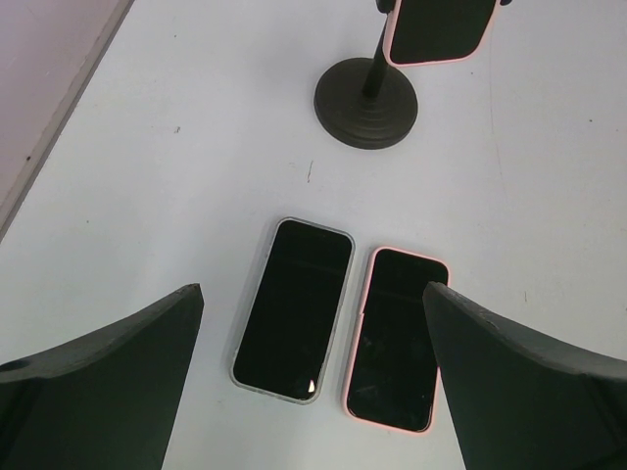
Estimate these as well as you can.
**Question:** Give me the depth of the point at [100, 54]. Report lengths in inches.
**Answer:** 16.3

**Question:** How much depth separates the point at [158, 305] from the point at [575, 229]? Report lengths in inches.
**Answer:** 10.8

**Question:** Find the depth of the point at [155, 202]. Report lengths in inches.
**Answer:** 14.0

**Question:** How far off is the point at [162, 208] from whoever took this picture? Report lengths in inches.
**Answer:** 14.0

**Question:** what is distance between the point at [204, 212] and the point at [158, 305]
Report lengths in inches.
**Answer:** 9.8

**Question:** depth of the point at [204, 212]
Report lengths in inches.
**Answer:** 14.1

